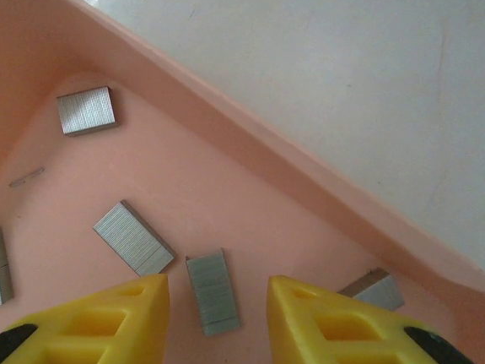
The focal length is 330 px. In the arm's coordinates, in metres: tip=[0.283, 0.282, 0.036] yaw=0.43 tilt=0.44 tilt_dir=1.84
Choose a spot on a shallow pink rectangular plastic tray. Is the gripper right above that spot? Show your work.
Shallow pink rectangular plastic tray: pixel (218, 182)
Going straight down, the gripper lands at: (214, 273)
Gap right in the picture ≈ 0.001 m
Gap up in the picture ≈ 0.029 m
Picture right, in the arm's axes = (cos(yaw), sin(yaw)) = (cos(0.43), sin(0.43)) = (0.909, 0.417)
Picture up, in the arm's axes = (-sin(yaw), cos(yaw)) = (-0.417, 0.909)
Move = gap right × picture right + gap up × picture up = 0.001 × (0.909, 0.417) + 0.029 × (-0.417, 0.909) = (-0.011, 0.027) m
Target = tip + move = (0.283, 0.282) + (-0.011, 0.027) = (0.272, 0.309) m
Distance to move = √((-0.011)² + 0.027²) = 0.029 m
Lined up (within 0.02 m)? 0.029 ≥ 0.02, so no
